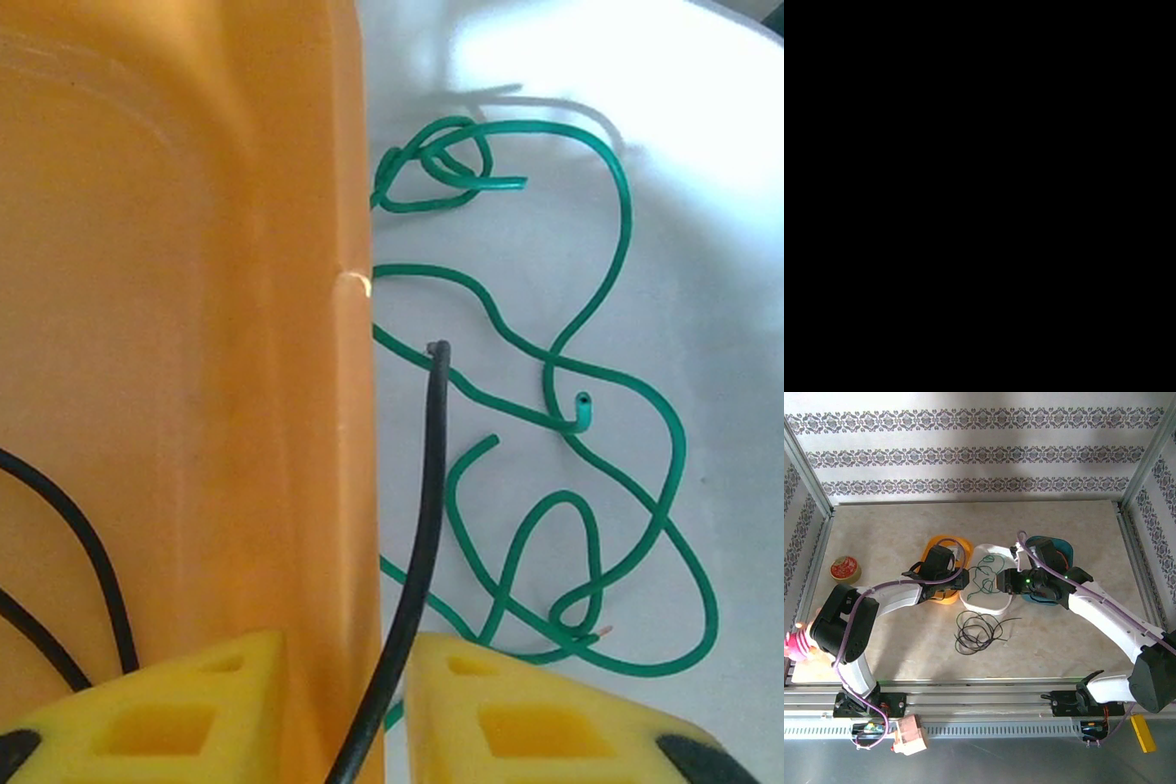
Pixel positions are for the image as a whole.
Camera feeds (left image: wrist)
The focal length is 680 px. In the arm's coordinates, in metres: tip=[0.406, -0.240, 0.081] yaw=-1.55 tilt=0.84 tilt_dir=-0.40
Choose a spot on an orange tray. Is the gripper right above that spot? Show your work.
Orange tray: at (62, 259)
Going straight down, the gripper lands at: (346, 665)
Gap right in the picture: about -0.044 m
Gap up in the picture: about 0.082 m
Picture right, in the arm's axes = (cos(yaw), sin(yaw)) = (cos(-1.55), sin(-1.55)) = (0.021, -1.000)
Picture up, in the arm's axes = (-sin(yaw), cos(yaw)) = (1.000, 0.021)
Move = gap right * picture right + gap up * picture up = -0.044 * (0.021, -1.000) + 0.082 * (1.000, 0.021) = (0.081, 0.046) m
New position = tip + move = (0.406, -0.240) + (0.081, 0.046) = (0.487, -0.194) m
Distance to move = sqrt(0.081^2 + 0.046^2) = 0.093 m
Lined up (within 0.02 m)? 0.093 >= 0.02, so no
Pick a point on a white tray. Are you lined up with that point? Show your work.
White tray: at (765, 344)
Going straight down, the gripper lands at: (346, 665)
Gap right in the picture: about 0.152 m
Gap up in the picture: about 0.087 m
Picture right, in the arm's axes = (cos(yaw), sin(yaw)) = (cos(-1.55), sin(-1.55)) = (0.021, -1.000)
Picture up, in the arm's axes = (-sin(yaw), cos(yaw)) = (1.000, 0.021)
Move = gap right * picture right + gap up * picture up = 0.152 * (0.021, -1.000) + 0.087 * (1.000, 0.021) = (0.090, -0.150) m
New position = tip + move = (0.406, -0.240) + (0.090, -0.150) = (0.496, -0.390) m
Distance to move = sqrt(0.090^2 + (-0.150)^2) = 0.175 m
Lined up (within 0.02 m)? 0.175 >= 0.02, so no
